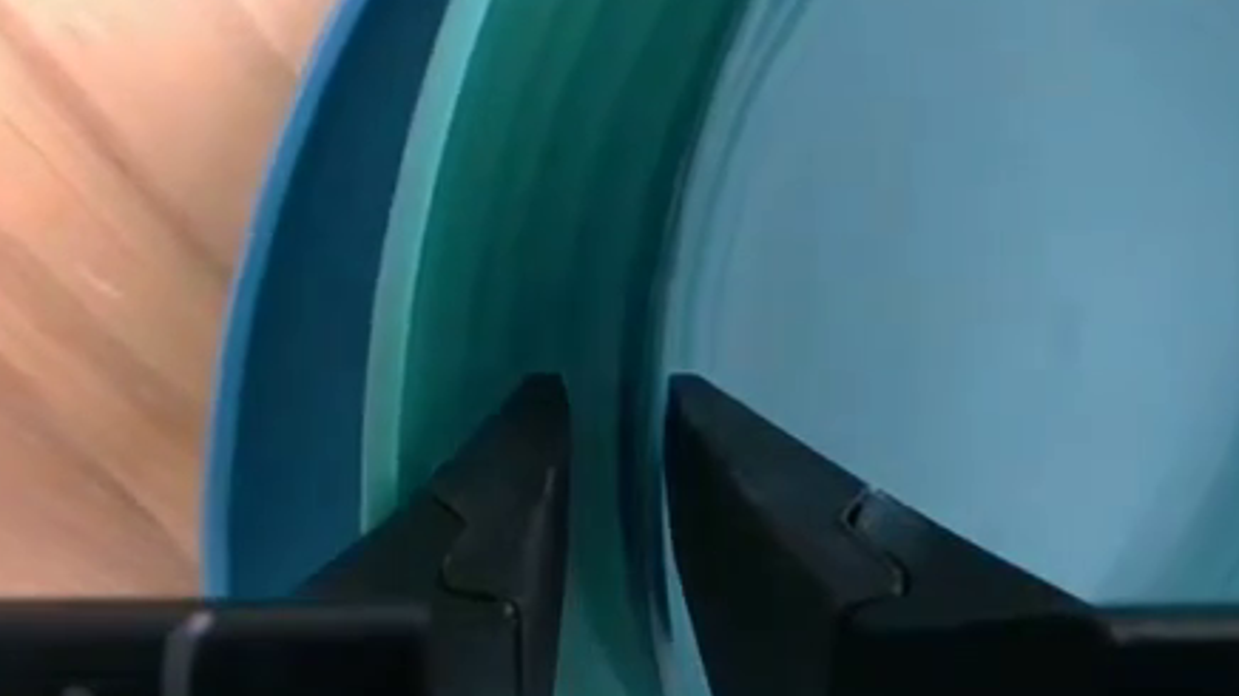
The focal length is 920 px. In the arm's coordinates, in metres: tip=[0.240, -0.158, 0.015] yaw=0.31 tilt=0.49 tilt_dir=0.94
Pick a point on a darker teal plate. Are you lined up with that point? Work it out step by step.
Darker teal plate: pixel (561, 203)
Spot straight below the gripper: (595, 388)
Error right in the image ≈ -0.005 m
Error up in the image ≈ 0.024 m
Image right, in the arm's axes = (cos(yaw), sin(yaw)) = (cos(0.31), sin(0.31)) = (0.952, 0.305)
Image up, in the arm's axes = (-sin(yaw), cos(yaw)) = (-0.305, 0.952)
Move = error right * image right + error up * image up = -0.005 * (0.952, 0.305) + 0.024 * (-0.305, 0.952) = (-0.012, 0.021) m
New position = tip + move = (0.240, -0.158) + (-0.012, 0.021) = (0.228, -0.137) m
Length of the move = sqrt((-0.012)^2 + 0.021^2) = 0.024 m
Lined up (within 0.02 m)? 0.024 >= 0.02, so no
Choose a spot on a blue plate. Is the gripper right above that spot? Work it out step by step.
Blue plate: pixel (296, 333)
Spot straight below the gripper: (595, 388)
Error right in the image ≈ -0.037 m
Error up in the image ≈ 0.010 m
Image right, in the arm's axes = (cos(yaw), sin(yaw)) = (cos(0.31), sin(0.31)) = (0.952, 0.305)
Image up, in the arm's axes = (-sin(yaw), cos(yaw)) = (-0.305, 0.952)
Move = error right * image right + error up * image up = -0.037 * (0.952, 0.305) + 0.010 * (-0.305, 0.952) = (-0.038, -0.002) m
New position = tip + move = (0.240, -0.158) + (-0.038, -0.002) = (0.202, -0.160) m
Length of the move = sqrt((-0.038)^2 + (-0.002)^2) = 0.038 m
Lined up (within 0.02 m)? 0.038 >= 0.02, so no
